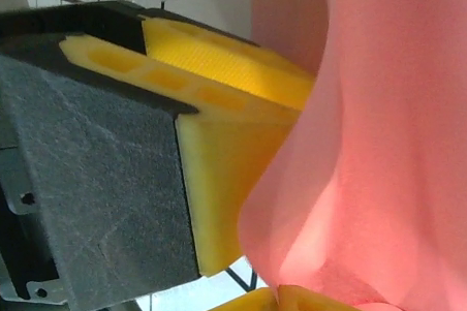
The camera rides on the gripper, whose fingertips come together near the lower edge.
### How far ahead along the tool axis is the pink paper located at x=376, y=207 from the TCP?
3.3 centimeters from the fingertips.

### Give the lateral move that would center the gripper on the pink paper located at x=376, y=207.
2.9 centimeters right, approximately.

